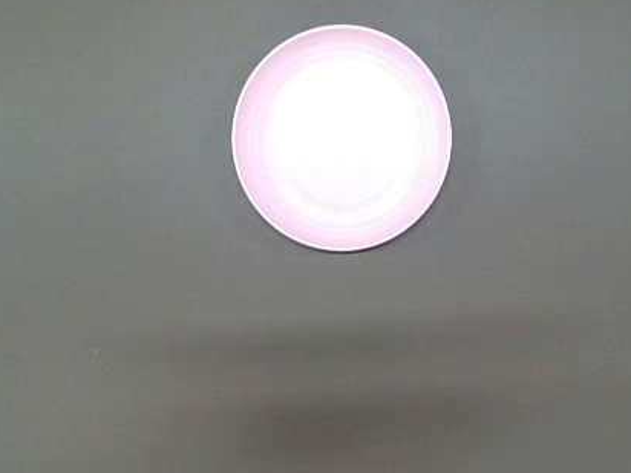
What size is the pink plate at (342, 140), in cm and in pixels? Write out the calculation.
Actual size ≈ 20.1 cm
Edge pixels: (342, 25), (342, 250)
Size in pixels = 250 − 25 = 225 px
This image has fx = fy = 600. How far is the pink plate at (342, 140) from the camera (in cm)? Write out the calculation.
Distance from the camera = focal length × actual size / size in pixels = 600 × 20.1 / 225 = 53.6 cm
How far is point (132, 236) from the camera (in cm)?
58.0
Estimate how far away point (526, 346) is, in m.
0.583
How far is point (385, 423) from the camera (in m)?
0.602
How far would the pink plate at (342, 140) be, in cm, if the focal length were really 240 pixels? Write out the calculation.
Distance from the camera = focal length × actual size / size in pixels = 240 × 20.1 / 225 = 21.4 cm
